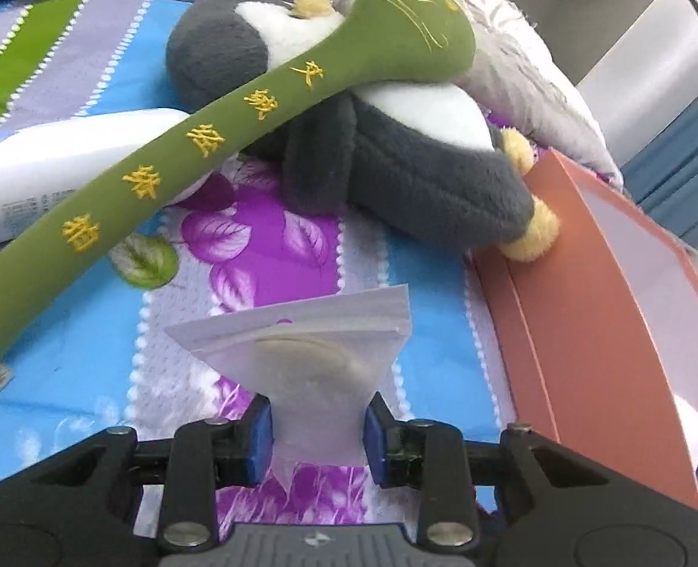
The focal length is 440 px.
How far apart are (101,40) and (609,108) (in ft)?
7.052

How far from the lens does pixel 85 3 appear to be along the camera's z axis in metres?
0.299

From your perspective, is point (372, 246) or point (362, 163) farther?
point (372, 246)

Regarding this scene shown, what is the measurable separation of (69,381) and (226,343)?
0.332 feet

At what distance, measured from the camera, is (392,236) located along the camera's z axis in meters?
0.338

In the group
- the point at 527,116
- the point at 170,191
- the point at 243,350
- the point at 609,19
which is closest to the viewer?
the point at 243,350

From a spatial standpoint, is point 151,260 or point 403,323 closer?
point 403,323

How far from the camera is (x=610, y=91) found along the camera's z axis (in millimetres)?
1649

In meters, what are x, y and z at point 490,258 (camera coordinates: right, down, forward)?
(0.122, -0.022, 0.369)

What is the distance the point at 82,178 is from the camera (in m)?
0.183

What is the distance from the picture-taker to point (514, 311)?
1.090ft

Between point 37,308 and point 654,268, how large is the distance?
61.6cm

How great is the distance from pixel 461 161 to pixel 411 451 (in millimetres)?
214

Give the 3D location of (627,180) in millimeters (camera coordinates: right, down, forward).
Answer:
(1572, -583, 2095)

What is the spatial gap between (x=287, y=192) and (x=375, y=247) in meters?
0.076

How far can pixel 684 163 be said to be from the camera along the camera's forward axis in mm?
1794

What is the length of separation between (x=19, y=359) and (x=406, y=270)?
261 mm

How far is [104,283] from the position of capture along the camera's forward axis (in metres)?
0.203

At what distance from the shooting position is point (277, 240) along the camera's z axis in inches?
11.06

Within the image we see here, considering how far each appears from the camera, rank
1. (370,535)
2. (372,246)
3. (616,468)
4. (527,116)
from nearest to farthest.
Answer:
1. (370,535)
2. (616,468)
3. (372,246)
4. (527,116)

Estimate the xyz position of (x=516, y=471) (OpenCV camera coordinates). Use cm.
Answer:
(3.5, 3.8, 8.1)

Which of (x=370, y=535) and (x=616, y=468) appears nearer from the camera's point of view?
(x=370, y=535)

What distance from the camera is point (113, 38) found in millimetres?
305
